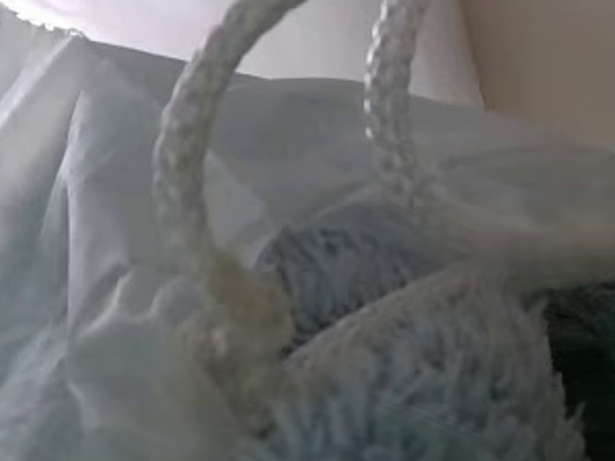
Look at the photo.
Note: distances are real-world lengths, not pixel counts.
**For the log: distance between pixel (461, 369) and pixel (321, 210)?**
0.8 in

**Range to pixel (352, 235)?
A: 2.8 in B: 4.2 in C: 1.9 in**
A

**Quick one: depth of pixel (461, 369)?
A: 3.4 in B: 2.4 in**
B

